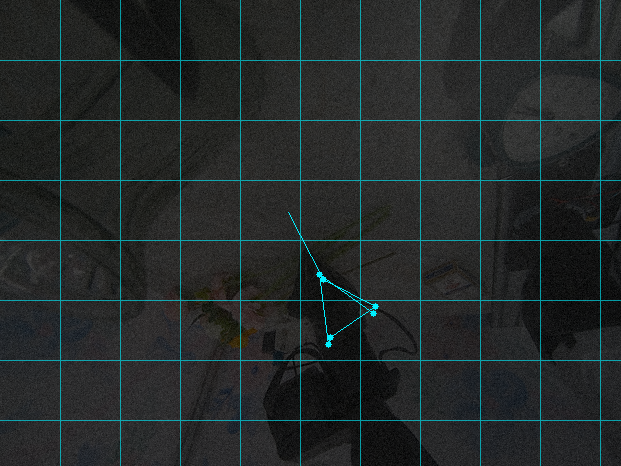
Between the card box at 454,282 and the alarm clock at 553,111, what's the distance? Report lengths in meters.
0.27 meters
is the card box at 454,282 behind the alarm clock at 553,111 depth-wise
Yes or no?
yes
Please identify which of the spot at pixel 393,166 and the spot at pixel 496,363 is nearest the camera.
the spot at pixel 393,166
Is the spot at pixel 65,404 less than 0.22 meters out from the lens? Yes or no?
no
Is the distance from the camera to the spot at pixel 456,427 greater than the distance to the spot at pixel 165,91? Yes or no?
yes
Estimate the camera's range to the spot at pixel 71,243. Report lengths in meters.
0.09 meters
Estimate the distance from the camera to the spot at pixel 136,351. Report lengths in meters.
0.62 meters
